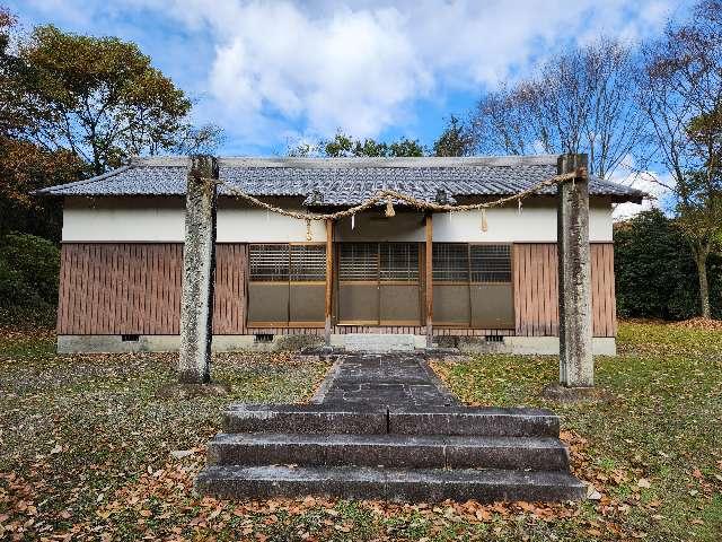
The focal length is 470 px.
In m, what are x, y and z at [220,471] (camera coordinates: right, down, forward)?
(-1.16, 1.65, 3.85)

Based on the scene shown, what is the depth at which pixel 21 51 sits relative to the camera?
17297 millimetres

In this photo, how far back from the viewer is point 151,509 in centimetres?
347

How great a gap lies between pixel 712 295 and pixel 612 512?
17484 millimetres

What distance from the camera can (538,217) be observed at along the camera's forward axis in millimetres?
10273

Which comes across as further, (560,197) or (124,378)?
(124,378)

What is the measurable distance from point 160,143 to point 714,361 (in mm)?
21687

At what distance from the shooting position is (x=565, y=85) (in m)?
20.7

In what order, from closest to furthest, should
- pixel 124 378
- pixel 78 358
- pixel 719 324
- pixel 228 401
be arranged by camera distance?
1. pixel 228 401
2. pixel 124 378
3. pixel 78 358
4. pixel 719 324

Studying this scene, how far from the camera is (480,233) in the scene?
10.4 metres

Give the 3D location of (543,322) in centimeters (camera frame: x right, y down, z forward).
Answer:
(400, 113, 1023)

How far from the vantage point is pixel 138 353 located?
10086mm

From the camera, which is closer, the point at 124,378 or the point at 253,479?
the point at 253,479

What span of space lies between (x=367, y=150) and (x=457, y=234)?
15742mm

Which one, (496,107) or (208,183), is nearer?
(208,183)

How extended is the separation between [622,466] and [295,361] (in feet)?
19.3

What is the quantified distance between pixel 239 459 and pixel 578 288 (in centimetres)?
439

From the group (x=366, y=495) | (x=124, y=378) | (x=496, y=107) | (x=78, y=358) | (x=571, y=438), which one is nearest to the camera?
(x=366, y=495)

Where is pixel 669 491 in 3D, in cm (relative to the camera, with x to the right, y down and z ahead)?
(245, 175, 371)

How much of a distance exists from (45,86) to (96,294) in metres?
9.04

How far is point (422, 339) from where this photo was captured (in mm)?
10148

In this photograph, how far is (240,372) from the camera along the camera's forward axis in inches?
304

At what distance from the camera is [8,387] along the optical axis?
6.84m
